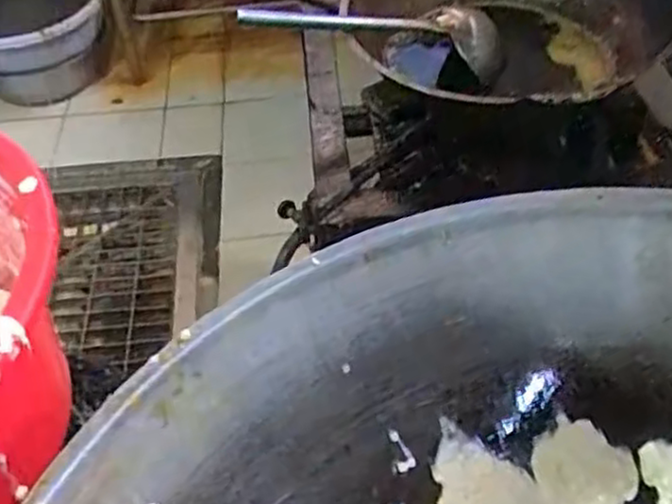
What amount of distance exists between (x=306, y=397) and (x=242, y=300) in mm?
93

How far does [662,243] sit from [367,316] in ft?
0.787

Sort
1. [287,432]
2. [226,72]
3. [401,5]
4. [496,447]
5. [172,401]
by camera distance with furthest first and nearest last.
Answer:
[226,72]
[401,5]
[496,447]
[287,432]
[172,401]

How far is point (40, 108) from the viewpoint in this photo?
2.296 m

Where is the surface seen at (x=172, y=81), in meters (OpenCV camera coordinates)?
(-0.500, -0.520, 2.193)

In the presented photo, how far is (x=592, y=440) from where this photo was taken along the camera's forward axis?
0.603 m

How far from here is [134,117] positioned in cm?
221.4

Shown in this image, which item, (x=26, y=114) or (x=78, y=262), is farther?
(x=26, y=114)

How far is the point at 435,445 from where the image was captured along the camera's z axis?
58.9 cm

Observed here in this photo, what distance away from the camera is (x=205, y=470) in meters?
0.504

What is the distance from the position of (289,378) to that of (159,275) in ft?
4.075

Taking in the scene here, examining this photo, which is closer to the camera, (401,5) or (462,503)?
(462,503)

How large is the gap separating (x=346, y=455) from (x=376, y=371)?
2.71 inches

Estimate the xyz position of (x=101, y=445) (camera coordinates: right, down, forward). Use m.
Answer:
(-0.147, 0.121, 0.450)

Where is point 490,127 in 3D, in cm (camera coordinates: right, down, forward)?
(23.9, -19.2, 111.8)

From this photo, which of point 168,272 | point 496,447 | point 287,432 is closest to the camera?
point 287,432

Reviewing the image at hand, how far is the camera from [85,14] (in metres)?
1.971

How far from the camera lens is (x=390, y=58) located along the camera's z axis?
1.106m

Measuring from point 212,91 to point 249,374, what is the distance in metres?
1.778

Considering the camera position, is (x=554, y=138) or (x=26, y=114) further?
(x=26, y=114)

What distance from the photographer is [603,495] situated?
59.3 centimetres

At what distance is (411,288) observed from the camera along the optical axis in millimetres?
577

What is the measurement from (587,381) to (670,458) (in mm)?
87
